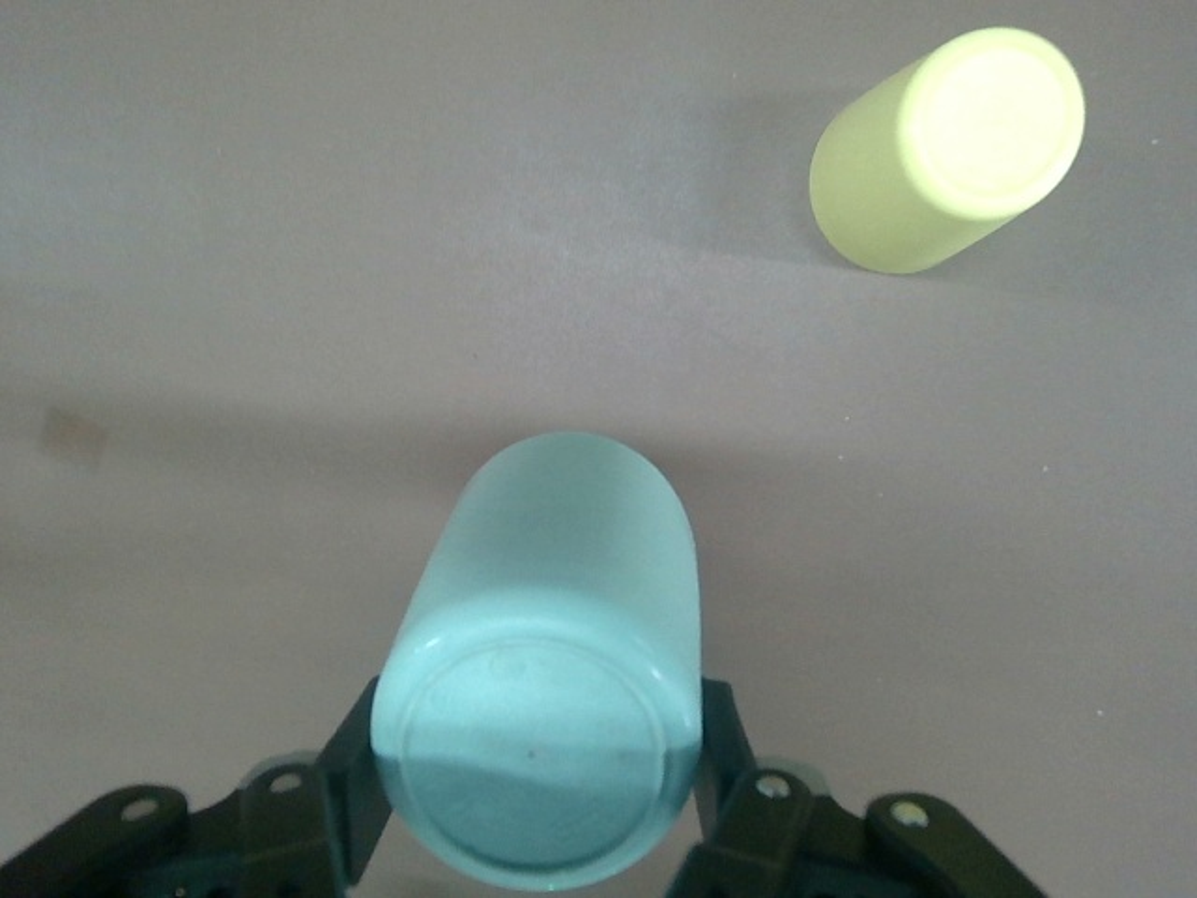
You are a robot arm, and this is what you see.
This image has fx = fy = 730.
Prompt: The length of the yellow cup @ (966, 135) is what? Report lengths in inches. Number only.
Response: 4

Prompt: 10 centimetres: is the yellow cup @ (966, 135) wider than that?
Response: Nope

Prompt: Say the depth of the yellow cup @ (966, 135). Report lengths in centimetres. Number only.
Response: 22

